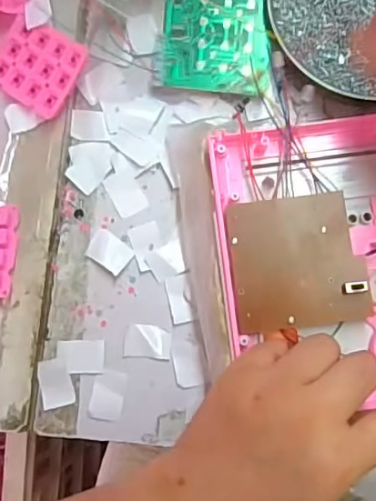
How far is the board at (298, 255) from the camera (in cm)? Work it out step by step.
Edges: (231, 276), (365, 259)
Actual span ≈ 7.6 cm
Span in pixels = √((365 - 231)² + (276 - 259)²) = 135 px
Focal length ≈ 540 px
Distance from the camera = focal length · actual span / span in pixels = 540 · 7.6 / 135 = 30.4 cm
